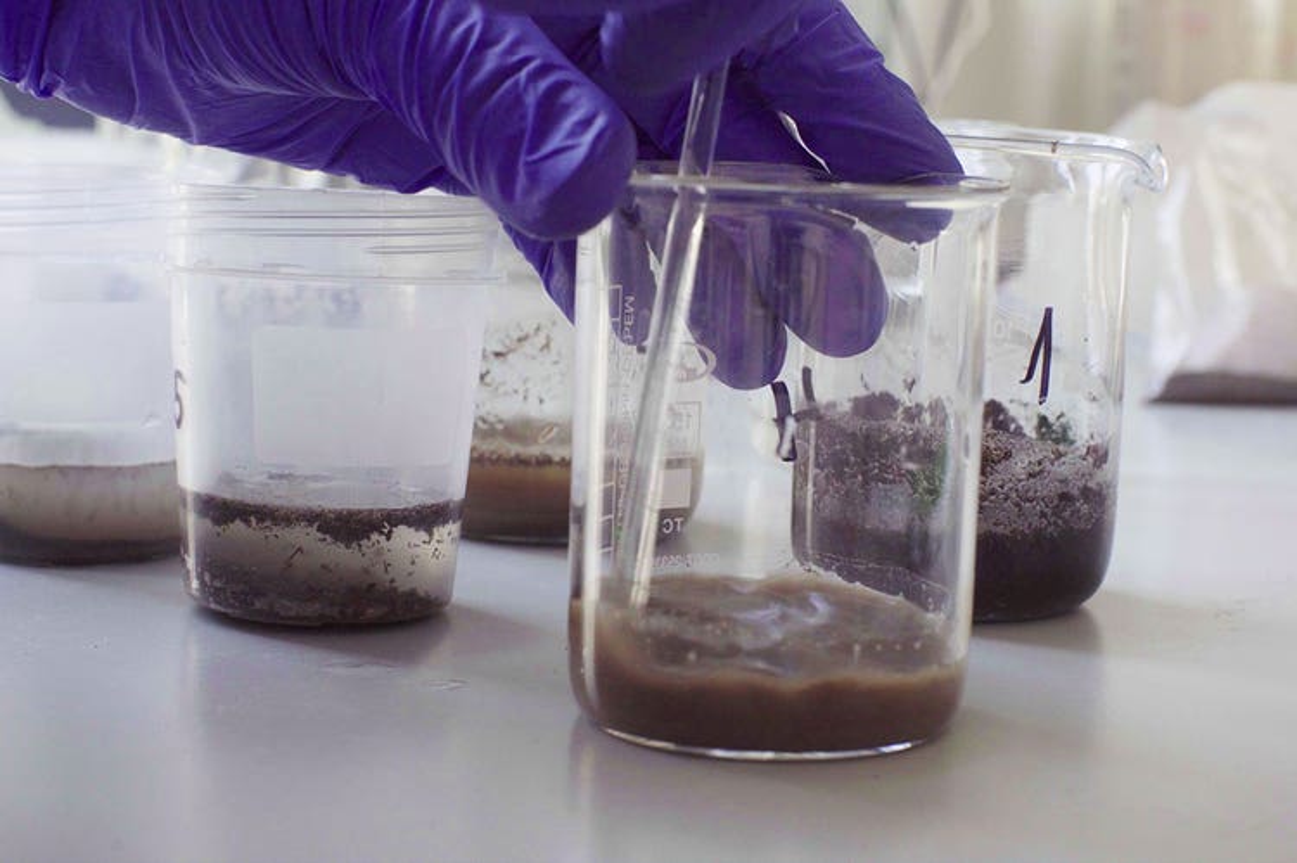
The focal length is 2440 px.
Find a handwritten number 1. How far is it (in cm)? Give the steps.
Location: (1041, 355)
Edge pixels: (1040, 402), (1048, 306)
Size in pixels = √((1048 - 1040)² + (402 - 306)²) = 96 px
Physical size ≈ 1.9 cm
Depth = focal length × physical size / size in pixels = 2440 × 1.9 / 96 = 48.3 cm
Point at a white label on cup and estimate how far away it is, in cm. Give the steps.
Location: (357, 396)
Edge pixels: (253, 396), (464, 396)
Size in pixels = 464 - 253 = 211 px
Physical size ≈ 4.0 cm
Depth = focal length × physical size / size in pixels = 2440 × 4.0 / 211 = 46.3 cm
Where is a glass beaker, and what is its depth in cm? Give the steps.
Location: (766, 467)
Edge pixels: (746, 753), (813, 177)
Size in pixels = √((813 - 746)² + (753 - 177)²) = 580 px
Physical size ≈ 9.7 cm
Depth = focal length × physical size / size in pixels = 2440 × 9.7 / 580 = 40.8 cm
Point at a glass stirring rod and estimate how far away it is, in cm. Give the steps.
Location: (671, 334)
Edge pixels: (635, 604), (713, 70)
Size in pixels = √((713 - 635)² + (604 - 70)²) = 540 px
Physical size ≈ 8.9 cm
Depth = focal length × physical size / size in pixels = 2440 × 8.9 / 540 = 40.2 cm
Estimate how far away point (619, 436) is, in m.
0.410
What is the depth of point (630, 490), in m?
0.409
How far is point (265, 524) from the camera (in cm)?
46.2
